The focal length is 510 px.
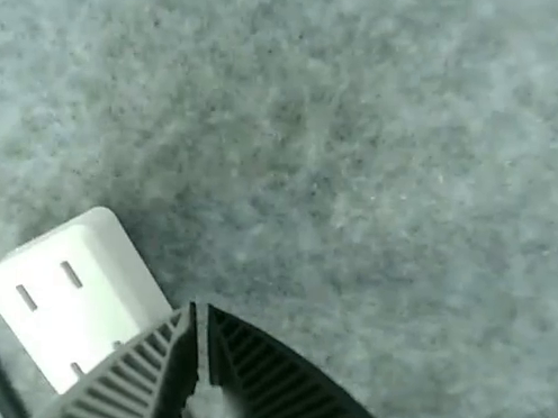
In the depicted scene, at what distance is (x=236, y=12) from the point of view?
12.6 cm

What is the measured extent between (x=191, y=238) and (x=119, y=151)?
0.096ft

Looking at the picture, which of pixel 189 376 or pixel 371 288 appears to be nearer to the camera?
pixel 189 376

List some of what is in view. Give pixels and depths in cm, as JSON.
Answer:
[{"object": "white outlet block", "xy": [70, 294], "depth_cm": 11.2}]

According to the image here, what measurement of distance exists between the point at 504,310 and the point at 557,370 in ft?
0.070

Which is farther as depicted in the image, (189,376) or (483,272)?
(483,272)

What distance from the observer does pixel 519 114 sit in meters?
0.129

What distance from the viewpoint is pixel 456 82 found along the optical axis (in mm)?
128

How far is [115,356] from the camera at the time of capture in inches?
3.88

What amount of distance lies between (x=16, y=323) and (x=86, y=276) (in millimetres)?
22

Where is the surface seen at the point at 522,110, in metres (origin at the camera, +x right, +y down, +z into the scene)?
(0.059, -0.024, 0.129)

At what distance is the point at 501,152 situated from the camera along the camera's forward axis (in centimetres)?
13.0

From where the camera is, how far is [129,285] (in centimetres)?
11.6

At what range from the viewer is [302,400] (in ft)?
0.296

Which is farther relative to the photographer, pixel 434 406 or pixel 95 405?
pixel 434 406

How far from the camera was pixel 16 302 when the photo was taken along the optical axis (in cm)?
11.4

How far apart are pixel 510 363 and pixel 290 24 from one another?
10.3cm

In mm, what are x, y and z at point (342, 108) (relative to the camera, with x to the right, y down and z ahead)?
(16, -25, 129)
